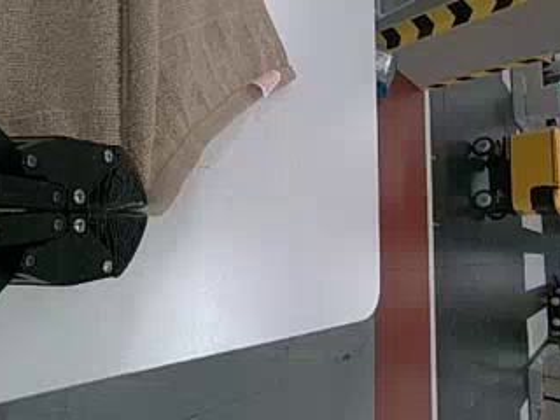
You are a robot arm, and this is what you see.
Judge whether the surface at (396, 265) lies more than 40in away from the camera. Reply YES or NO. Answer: YES
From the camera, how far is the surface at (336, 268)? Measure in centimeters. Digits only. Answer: 39.9
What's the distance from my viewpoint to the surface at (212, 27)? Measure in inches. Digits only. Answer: 11.1
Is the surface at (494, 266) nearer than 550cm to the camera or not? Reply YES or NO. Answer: YES
